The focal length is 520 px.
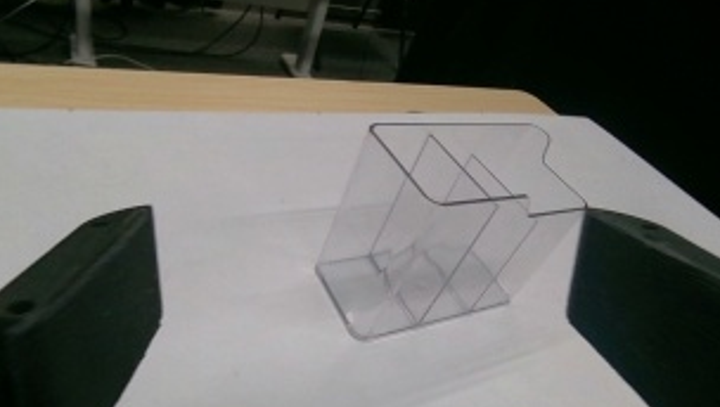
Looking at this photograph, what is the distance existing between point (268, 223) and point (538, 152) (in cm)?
17.3

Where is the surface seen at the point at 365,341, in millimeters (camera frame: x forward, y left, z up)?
(282, -3, -77)

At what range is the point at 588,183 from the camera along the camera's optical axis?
0.53 metres

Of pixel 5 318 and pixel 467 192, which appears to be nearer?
pixel 5 318

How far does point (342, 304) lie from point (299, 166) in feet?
0.44

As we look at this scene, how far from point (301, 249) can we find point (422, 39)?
132.5 cm

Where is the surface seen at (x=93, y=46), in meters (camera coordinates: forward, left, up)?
(1.587, 0.837, 0.493)

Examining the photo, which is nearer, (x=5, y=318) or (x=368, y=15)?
(x=5, y=318)

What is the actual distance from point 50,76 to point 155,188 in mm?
173

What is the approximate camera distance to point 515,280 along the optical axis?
321mm

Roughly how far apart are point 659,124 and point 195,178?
0.83 meters

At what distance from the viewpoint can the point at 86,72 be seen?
42.7cm

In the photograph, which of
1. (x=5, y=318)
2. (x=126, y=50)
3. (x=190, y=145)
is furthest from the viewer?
(x=126, y=50)

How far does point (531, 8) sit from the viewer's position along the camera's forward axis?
119.6cm

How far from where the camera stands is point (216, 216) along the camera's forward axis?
320mm

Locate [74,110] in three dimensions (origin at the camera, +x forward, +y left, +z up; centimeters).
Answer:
(38.5, 21.9, 7.2)

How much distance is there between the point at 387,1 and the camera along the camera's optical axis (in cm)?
245.7

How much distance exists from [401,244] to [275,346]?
0.09 metres

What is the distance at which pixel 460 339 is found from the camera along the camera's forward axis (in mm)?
308

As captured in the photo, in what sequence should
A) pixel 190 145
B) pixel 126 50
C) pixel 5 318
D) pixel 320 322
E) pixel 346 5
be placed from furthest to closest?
pixel 346 5, pixel 126 50, pixel 190 145, pixel 320 322, pixel 5 318

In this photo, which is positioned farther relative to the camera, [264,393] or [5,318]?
[264,393]

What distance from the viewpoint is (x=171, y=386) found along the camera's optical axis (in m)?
0.23

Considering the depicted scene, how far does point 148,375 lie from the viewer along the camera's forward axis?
0.742ft
